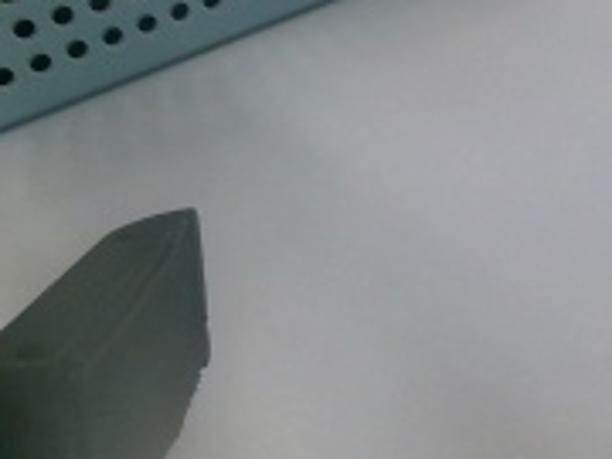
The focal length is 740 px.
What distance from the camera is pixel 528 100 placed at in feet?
0.921

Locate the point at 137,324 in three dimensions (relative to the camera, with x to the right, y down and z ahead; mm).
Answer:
(-17, 10, 79)

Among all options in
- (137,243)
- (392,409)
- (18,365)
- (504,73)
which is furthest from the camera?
(504,73)

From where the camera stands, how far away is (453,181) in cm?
25.7

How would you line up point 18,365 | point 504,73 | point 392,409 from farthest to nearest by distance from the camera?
point 504,73 > point 392,409 > point 18,365

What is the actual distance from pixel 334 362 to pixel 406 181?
0.255 feet

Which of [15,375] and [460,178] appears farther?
[460,178]

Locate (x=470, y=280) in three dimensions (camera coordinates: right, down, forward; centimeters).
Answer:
(5.1, 1.6, 22.5)

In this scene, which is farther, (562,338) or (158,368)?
(562,338)

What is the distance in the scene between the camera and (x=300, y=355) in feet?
0.716

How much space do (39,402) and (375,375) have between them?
149mm

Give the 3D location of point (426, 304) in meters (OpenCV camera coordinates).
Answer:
(0.037, 0.023, 0.222)

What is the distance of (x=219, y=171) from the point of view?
0.933 feet

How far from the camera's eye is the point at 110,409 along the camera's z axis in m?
0.074

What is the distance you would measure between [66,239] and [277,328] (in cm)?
9.0

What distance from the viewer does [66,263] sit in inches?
10.36

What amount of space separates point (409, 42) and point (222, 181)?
0.109 m

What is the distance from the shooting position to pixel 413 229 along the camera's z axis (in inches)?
9.62

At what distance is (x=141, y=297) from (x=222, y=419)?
5.33 inches

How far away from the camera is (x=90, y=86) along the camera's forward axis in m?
0.325

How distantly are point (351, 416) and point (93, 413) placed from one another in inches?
5.46

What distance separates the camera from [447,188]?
0.255 m

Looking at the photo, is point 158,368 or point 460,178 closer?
point 158,368
